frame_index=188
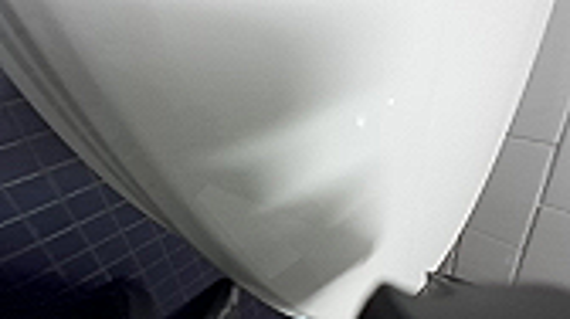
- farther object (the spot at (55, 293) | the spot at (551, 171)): The spot at (55, 293)
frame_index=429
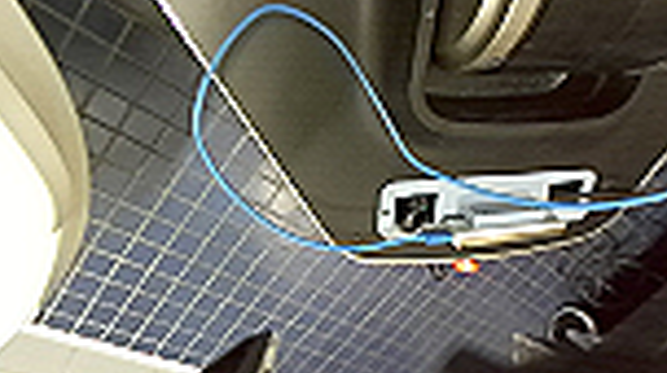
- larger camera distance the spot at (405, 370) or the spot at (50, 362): The spot at (405, 370)
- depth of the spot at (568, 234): 16.0 inches
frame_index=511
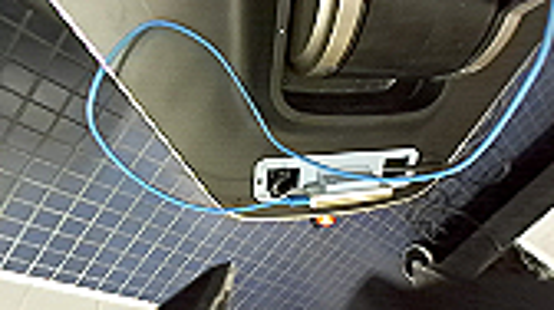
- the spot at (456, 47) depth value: 10.1 inches
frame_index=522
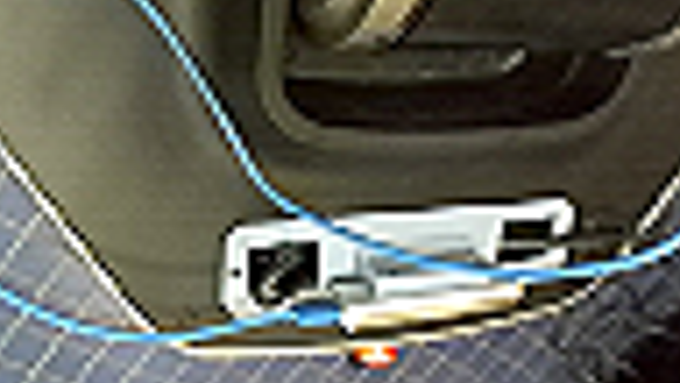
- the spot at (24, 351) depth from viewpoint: 27.0 inches
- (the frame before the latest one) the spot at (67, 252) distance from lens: 27.3 inches
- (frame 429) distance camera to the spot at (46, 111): 6.9 inches
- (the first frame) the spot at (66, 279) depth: 19.6 inches
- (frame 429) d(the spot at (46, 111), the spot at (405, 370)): 41.2 inches
